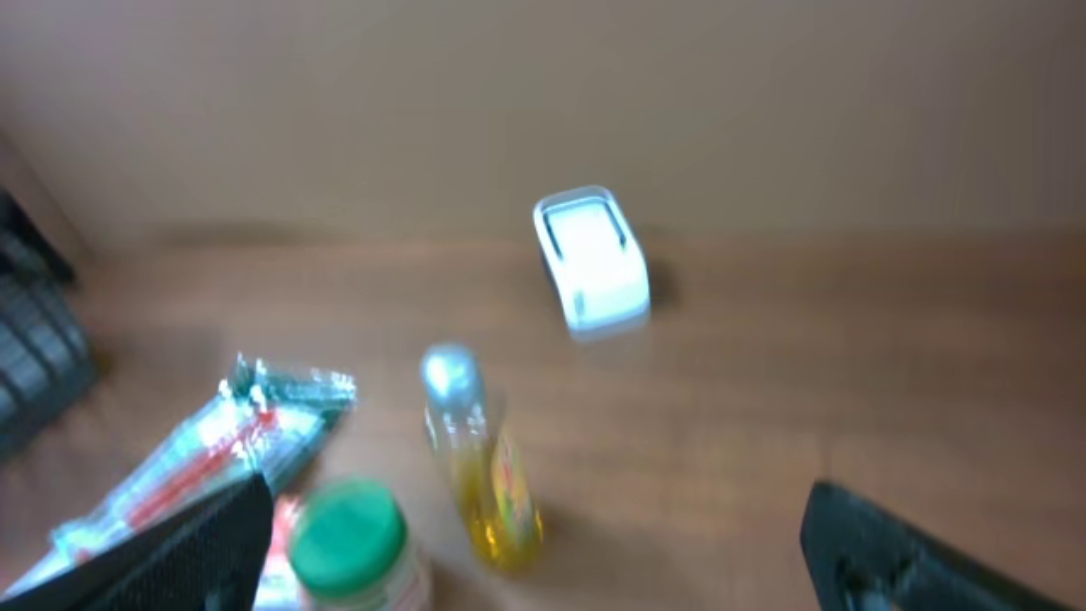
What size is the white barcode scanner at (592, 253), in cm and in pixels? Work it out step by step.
Real size ≈ 15.9 cm
Opposite edges: (571, 190), (618, 330)
Apparent size = √((618 - 571)² + (330 - 190)²) = 148 px
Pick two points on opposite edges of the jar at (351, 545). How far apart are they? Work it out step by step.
Real size ≈ 7.1 cm
Opposite edges: (289, 545), (416, 545)
Apparent size = 416 - 289 = 127 px
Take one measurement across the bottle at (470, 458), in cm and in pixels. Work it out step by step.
Real size ≈ 4.3 cm
Opposite edges: (441, 469), (512, 444)
Apparent size = √((512 - 441)² + (469 - 444)²) = 75 px
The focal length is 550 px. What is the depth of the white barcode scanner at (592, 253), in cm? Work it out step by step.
Distance = focal length × real size / apparent size = 550 × 15.9 / 148 = 59.1 cm
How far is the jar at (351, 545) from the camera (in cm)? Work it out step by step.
Distance = focal length × real size / apparent size = 550 × 7.1 / 127 = 30.7 cm
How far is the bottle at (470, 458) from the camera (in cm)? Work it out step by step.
Distance = focal length × real size / apparent size = 550 × 4.3 / 75 = 31.5 cm
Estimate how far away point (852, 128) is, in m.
0.540
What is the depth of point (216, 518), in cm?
7.9
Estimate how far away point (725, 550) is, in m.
0.354
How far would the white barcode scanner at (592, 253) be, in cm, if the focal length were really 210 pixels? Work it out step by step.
Distance = focal length × real size / apparent size = 210 × 15.9 / 148 = 22.6 cm
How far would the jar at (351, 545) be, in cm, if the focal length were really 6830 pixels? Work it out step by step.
Distance = focal length × real size / apparent size = 6830 × 7.1 / 127 = 381.8 cm
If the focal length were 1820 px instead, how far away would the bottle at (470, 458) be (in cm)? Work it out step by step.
Distance = focal length × real size / apparent size = 1820 × 4.3 / 75 = 104.3 cm
